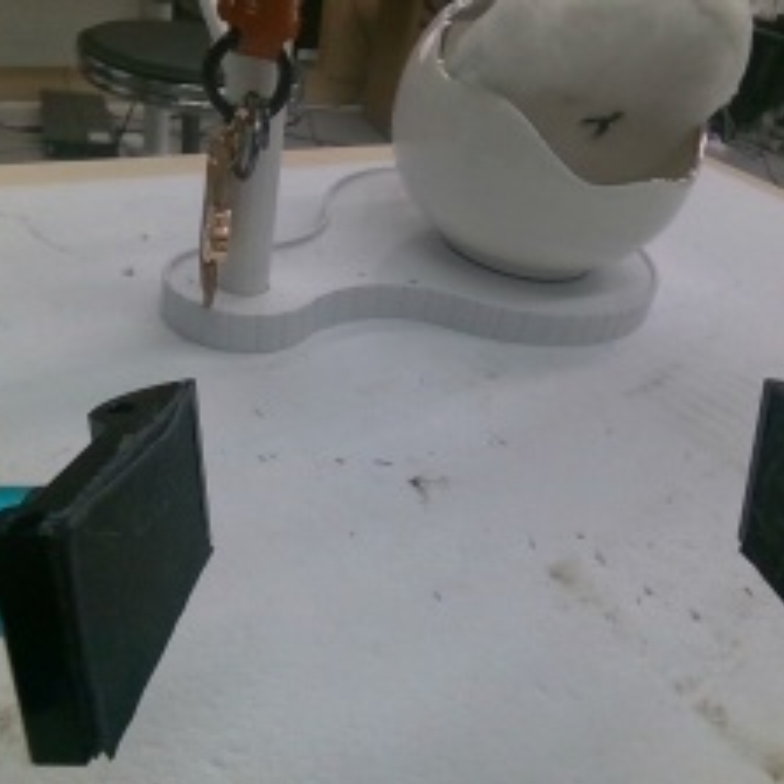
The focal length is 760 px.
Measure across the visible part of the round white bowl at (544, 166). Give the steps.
Real size ≈ 12.3 cm
Edges: (400, 87), (654, 234)
Apparent size = √((654 − 400)² + (234 − 87)²) = 293 px
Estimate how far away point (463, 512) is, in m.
0.232
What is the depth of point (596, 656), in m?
0.197
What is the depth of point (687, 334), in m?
0.368
